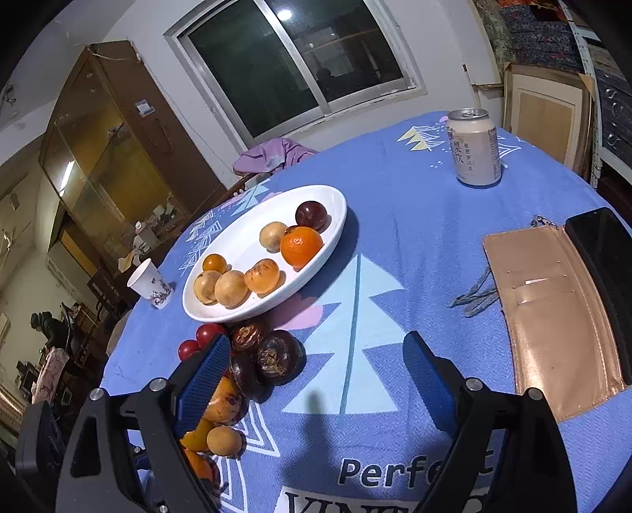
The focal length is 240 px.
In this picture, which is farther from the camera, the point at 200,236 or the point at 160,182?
the point at 160,182

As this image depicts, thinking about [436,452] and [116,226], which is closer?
[436,452]

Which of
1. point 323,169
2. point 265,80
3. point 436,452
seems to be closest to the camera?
point 436,452

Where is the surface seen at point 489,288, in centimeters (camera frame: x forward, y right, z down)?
(15.5, 13.5, 1.5)

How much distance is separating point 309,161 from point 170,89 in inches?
51.43

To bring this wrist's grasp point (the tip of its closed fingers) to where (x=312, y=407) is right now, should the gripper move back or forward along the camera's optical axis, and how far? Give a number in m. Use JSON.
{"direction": "forward", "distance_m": 0.032}

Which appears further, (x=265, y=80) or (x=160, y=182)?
(x=265, y=80)

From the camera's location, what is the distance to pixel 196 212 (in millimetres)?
1185

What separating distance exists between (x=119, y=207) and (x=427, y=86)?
2095mm

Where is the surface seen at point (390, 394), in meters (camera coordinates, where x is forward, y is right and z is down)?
(0.142, 0.049, 0.084)

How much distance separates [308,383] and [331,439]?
0.052 meters

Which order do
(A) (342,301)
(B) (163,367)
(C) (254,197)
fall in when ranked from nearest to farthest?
(A) (342,301) → (B) (163,367) → (C) (254,197)

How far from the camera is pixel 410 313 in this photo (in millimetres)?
179

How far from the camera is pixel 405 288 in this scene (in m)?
0.198

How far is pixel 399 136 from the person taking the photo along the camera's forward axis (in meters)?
0.445

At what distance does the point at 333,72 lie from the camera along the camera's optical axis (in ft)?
3.438

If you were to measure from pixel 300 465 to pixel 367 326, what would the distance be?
12.2 cm

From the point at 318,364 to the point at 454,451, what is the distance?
15.3 cm

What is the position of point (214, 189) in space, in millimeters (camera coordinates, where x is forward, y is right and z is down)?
(1384, -653, -507)

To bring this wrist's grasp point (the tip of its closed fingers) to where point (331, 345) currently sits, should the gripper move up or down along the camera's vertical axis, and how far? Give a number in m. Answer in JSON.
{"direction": "down", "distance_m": 0.026}

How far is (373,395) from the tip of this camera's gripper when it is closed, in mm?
65

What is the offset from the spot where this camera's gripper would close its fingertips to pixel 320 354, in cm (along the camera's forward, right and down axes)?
(6.4, 0.1, 3.4)

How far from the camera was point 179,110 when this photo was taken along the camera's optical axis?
1.092 meters

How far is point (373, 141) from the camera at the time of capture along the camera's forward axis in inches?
18.97

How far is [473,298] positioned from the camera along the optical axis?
15.8cm

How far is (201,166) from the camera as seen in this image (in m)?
1.302

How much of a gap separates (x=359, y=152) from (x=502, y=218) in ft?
1.148
